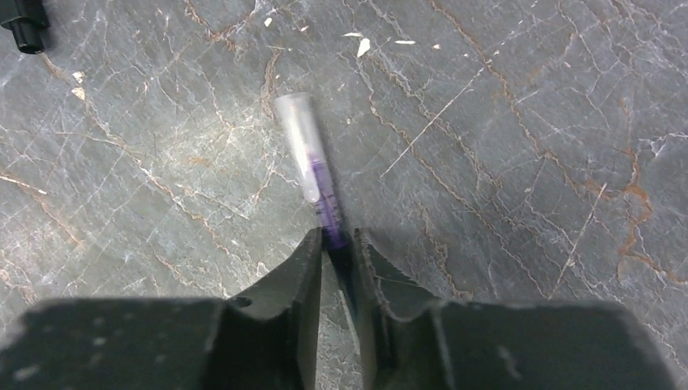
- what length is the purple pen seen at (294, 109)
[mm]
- 68 mm
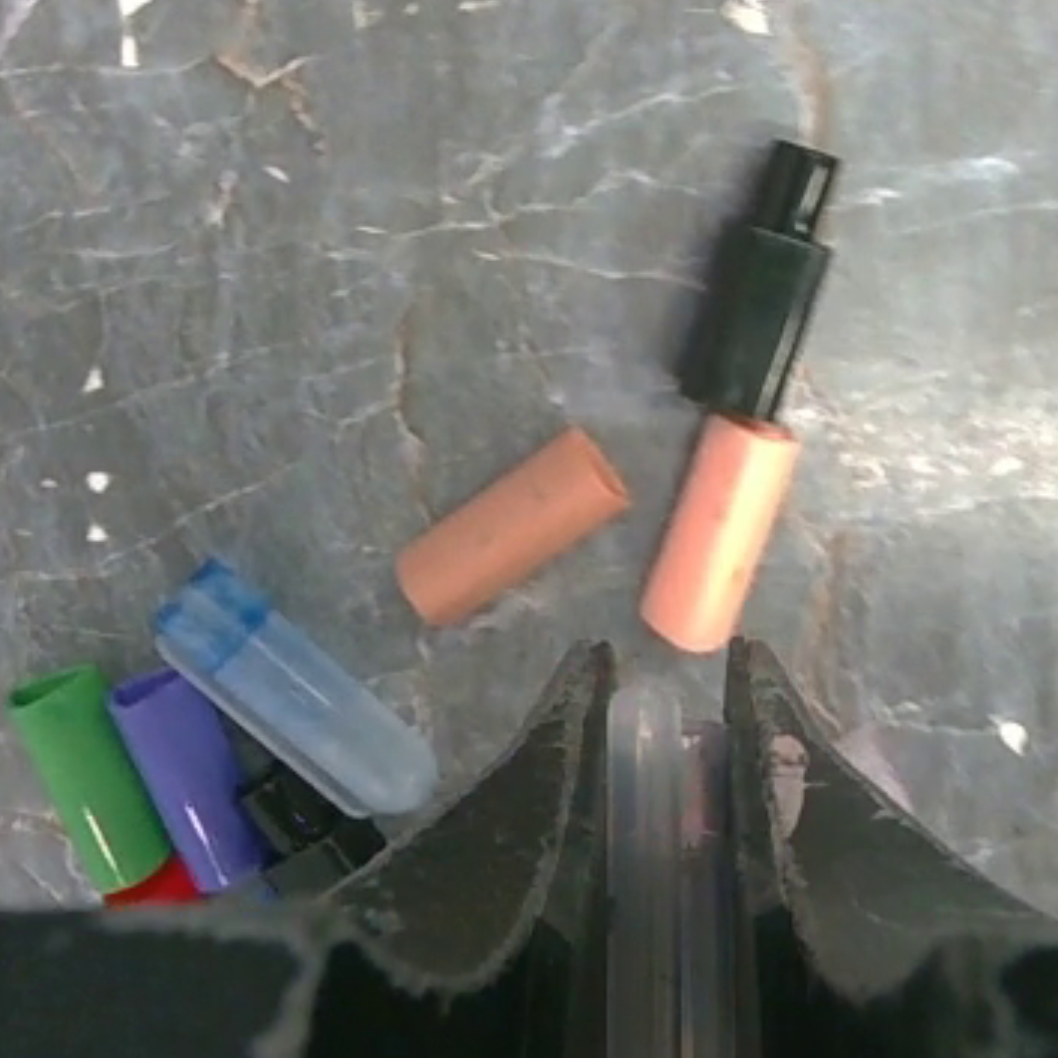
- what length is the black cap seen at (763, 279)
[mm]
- 33 mm
